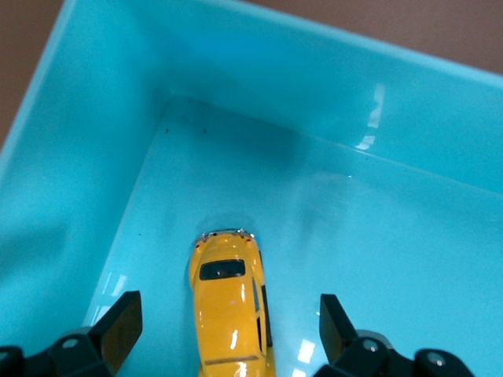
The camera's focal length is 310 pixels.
1. Would you say the bin seen at (330, 86) is left or right of the gripper? Format: JSON
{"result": "right"}
2. For alignment with the car seen at (230, 309), how should the TCP move across and up or down in its own frame in mm? Format: JSON Positive means right and up.
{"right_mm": -2, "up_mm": -6}
3. How far should I advance the hand so its fingertips are level with the bin seen at (330, 86) in mm? Format: JSON
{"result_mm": 13}
4. Report the depth value at the car seen at (230, 309). Answer in mm. Format: JSON
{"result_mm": 166}
5. Up or down in the image to point at the bin seen at (330, 86)? Format: JSON
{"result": "up"}
